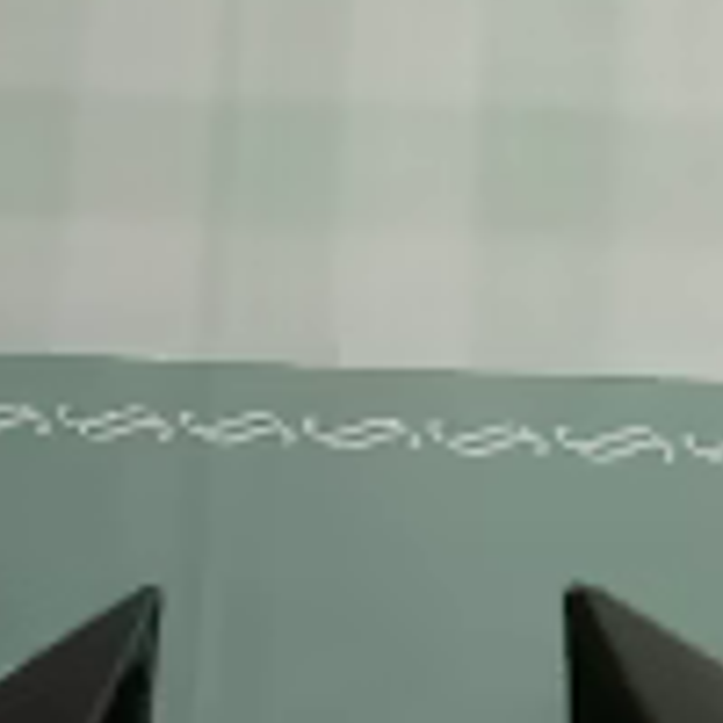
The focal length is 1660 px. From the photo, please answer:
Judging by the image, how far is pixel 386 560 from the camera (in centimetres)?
46.3

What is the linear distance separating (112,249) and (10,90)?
0.197 ft

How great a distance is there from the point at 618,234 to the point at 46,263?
0.550 ft

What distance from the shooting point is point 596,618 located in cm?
18.6

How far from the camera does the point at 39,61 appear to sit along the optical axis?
19.69 inches

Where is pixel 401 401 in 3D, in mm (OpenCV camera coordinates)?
(11, 11, 472)

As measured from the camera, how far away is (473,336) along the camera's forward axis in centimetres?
47.6

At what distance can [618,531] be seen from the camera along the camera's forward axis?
18.15 inches

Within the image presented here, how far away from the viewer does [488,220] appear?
483 mm

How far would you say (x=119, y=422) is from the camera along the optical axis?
1.563 ft

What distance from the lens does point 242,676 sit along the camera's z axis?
1.503 feet

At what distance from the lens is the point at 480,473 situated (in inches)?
18.37

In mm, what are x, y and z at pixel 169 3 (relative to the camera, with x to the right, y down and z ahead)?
(-58, -109, 501)

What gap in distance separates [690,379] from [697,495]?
0.03m

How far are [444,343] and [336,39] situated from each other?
99 millimetres

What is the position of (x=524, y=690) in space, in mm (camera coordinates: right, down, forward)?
(44, 89, 453)

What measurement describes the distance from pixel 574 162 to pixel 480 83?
37 millimetres

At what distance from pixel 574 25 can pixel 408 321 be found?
0.338 ft
